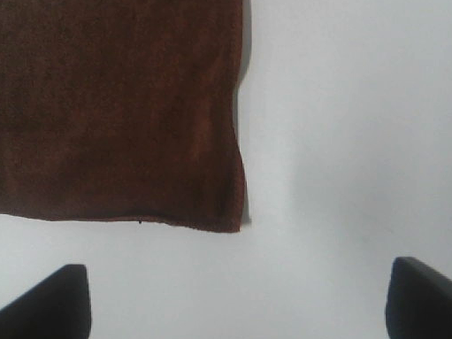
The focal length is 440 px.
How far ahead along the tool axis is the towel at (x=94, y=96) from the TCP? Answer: roughly 14.1 cm
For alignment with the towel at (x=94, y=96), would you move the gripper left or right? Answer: left
